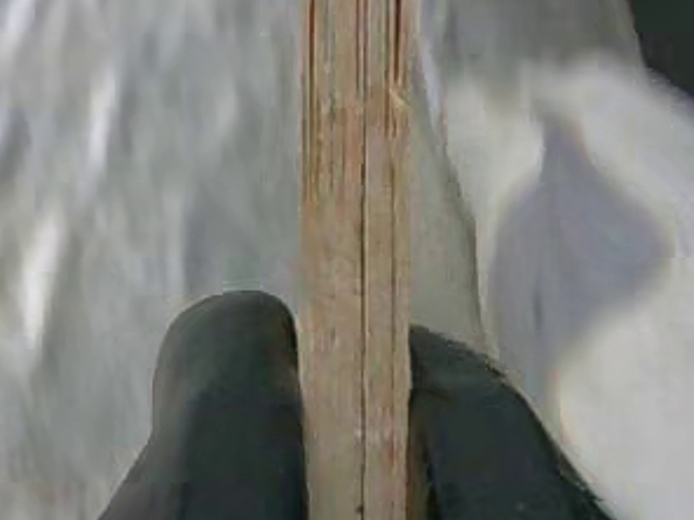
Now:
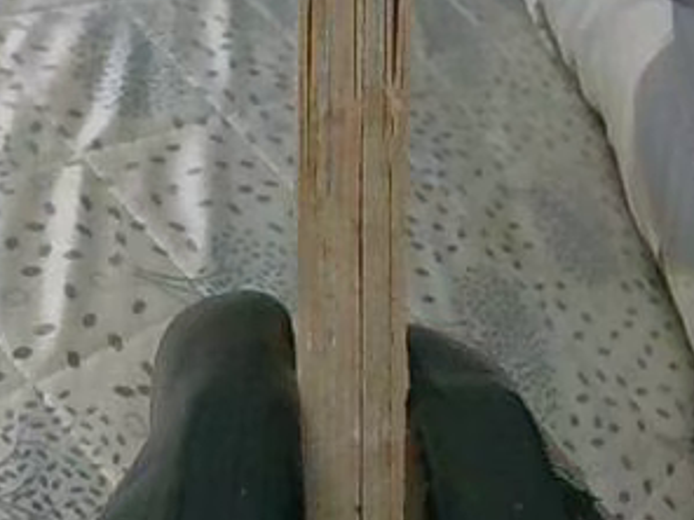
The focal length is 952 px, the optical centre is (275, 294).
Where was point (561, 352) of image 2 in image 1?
hidden
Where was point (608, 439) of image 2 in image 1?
out of view
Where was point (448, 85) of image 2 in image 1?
hidden
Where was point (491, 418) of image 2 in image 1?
on the gripper
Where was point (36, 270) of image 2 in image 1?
out of view
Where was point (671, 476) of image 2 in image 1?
out of view
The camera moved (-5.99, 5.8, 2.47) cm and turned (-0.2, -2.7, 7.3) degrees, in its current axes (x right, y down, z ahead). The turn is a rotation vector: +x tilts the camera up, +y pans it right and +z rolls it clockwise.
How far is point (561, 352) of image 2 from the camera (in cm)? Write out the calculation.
Match in image 1: hidden, so can't triangulate
Estimated depth: about 53.7 cm
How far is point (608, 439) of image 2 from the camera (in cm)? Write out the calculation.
Match in image 1: out of view, so can't triangulate
Estimated depth: about 51.0 cm
